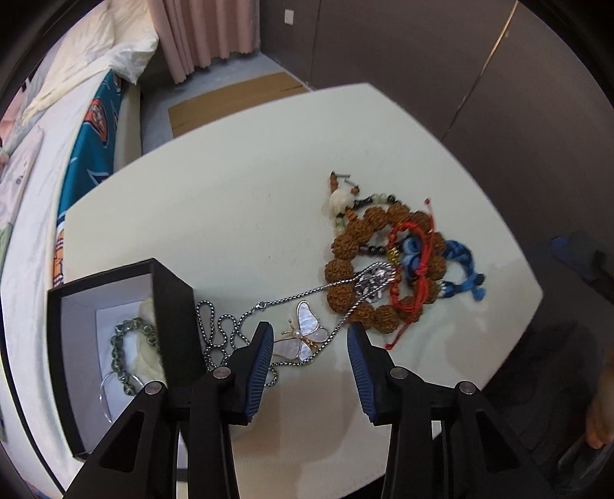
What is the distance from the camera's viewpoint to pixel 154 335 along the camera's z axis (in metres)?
0.13

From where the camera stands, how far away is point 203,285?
0.16m

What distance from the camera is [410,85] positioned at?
1.657 feet

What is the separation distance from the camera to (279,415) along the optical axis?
131 millimetres

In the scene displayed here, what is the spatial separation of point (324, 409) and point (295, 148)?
218 millimetres

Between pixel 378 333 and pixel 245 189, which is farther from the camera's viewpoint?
pixel 245 189

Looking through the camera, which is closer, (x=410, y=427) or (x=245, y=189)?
(x=410, y=427)

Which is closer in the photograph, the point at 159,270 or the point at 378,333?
the point at 159,270

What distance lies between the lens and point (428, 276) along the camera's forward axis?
0.15 m

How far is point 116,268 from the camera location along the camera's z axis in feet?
0.32

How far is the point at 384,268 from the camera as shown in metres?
0.17

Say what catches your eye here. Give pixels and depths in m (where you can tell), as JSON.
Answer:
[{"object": "blue braided bracelet", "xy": [461, 261]}, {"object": "cream table", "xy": [238, 200], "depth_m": 0.182}, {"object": "silver chain", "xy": [230, 326]}, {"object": "dark wall", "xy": [461, 77]}, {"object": "bed", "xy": [46, 134]}, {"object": "red cord", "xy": [411, 269]}]

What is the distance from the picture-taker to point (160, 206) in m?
0.17

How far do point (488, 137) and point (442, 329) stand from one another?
0.56 metres

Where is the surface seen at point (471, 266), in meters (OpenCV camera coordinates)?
(0.140, 0.000, 0.168)

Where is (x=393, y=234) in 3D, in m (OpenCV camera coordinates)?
(0.060, -0.023, 0.159)

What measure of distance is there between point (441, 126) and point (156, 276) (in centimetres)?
72.9

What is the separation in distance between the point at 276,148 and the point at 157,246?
139 millimetres
